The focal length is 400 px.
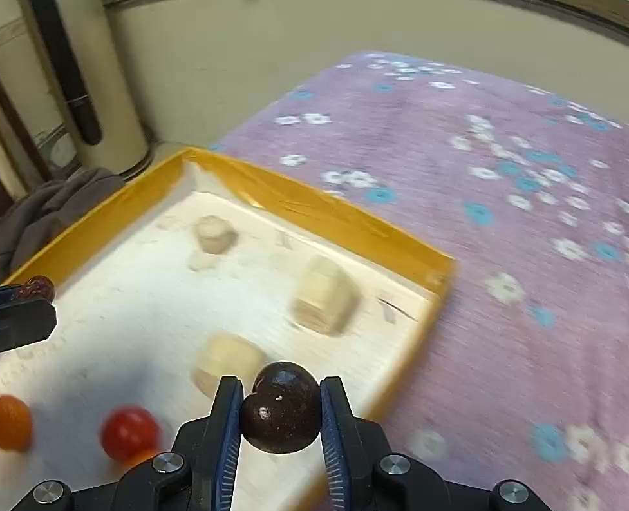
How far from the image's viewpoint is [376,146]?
0.38 metres

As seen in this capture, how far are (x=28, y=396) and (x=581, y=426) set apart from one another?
1.115 feet

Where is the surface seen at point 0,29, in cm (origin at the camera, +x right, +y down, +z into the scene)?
(-140.8, -110.8, 118.0)

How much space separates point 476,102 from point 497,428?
1.276 ft

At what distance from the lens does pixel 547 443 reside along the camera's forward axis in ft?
0.56

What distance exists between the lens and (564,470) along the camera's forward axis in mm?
159

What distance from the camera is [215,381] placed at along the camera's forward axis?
18.2 centimetres

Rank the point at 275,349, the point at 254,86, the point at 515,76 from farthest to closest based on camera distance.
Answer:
the point at 254,86 → the point at 515,76 → the point at 275,349

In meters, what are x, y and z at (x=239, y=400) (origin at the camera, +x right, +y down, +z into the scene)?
(-0.021, 0.041, 0.106)

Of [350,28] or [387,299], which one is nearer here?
[387,299]

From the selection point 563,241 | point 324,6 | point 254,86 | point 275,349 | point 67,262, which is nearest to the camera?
point 275,349

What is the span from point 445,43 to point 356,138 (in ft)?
3.00

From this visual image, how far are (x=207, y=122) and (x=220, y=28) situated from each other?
512 mm

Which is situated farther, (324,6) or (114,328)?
(324,6)

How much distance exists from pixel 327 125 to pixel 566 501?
39.2cm

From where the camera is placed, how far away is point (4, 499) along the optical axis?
0.472 ft

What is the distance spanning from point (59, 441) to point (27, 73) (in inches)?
74.00

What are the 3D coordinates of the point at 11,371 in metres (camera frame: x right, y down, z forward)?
(-0.207, 0.077, 0.205)

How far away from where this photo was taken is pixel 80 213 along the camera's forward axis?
2.249ft

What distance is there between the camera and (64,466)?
16.6 centimetres

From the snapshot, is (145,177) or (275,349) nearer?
(275,349)

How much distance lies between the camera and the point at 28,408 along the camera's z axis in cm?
17.6

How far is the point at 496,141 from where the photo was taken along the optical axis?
380 millimetres
